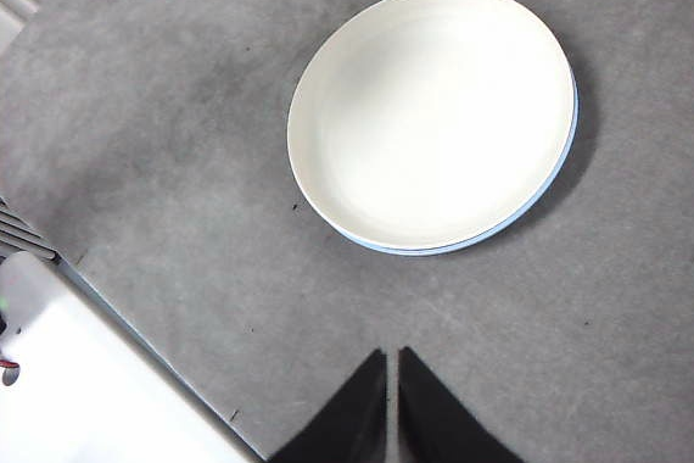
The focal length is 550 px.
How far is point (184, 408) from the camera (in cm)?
39.6
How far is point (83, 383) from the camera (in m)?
0.435
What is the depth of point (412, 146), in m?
0.405
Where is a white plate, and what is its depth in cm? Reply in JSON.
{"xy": [435, 115], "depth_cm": 40.7}
